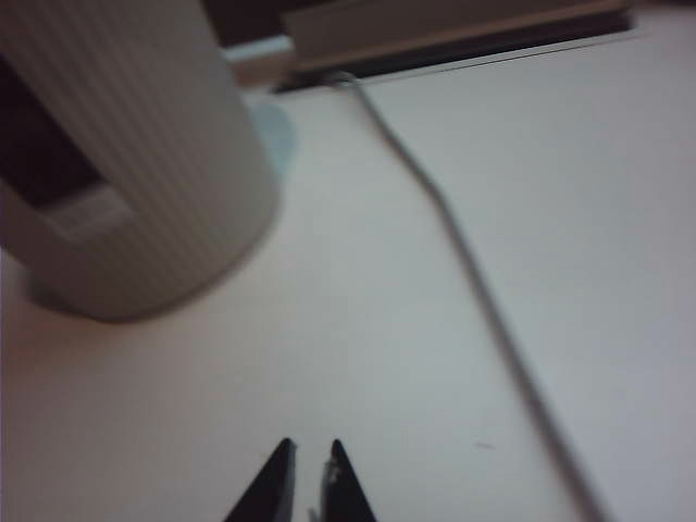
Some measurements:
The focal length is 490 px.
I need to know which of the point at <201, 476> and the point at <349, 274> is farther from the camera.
The point at <349, 274>.
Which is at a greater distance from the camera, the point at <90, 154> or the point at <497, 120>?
The point at <497, 120>.
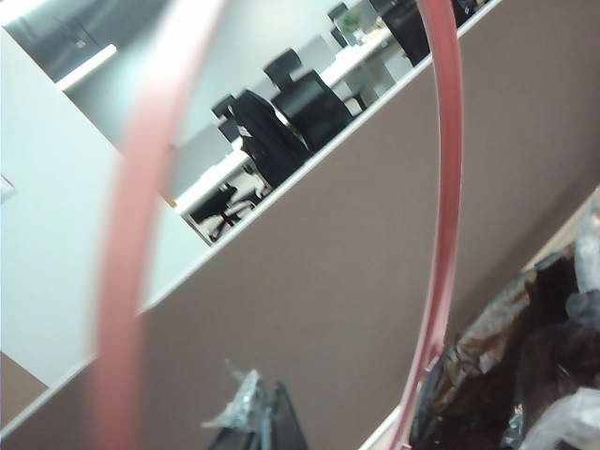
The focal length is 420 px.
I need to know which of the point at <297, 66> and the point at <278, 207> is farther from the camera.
The point at <297, 66>.
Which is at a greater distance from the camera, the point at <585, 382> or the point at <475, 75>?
The point at <475, 75>.
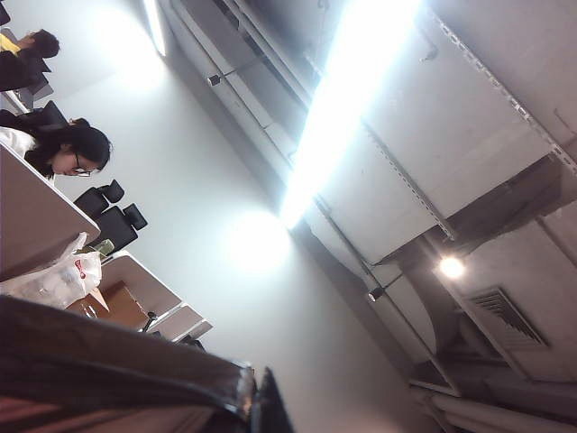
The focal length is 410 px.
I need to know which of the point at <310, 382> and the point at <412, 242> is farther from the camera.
The point at <310, 382>.
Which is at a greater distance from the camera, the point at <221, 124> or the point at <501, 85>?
The point at <221, 124>.
